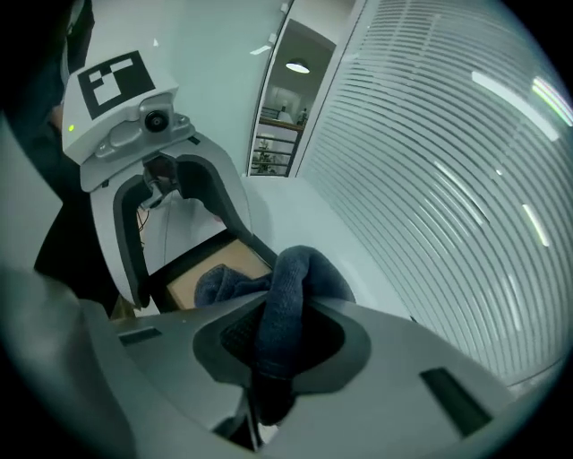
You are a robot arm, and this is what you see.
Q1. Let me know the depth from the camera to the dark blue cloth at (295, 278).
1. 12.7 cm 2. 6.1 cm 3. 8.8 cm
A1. 3

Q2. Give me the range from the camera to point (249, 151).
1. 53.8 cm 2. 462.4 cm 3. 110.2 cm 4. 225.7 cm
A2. 3

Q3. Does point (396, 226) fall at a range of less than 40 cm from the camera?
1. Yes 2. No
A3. 1

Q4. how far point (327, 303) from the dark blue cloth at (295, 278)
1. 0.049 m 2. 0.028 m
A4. 2

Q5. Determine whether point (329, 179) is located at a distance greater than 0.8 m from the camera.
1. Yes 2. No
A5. 2

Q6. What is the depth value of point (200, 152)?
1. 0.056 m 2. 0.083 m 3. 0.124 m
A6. 2

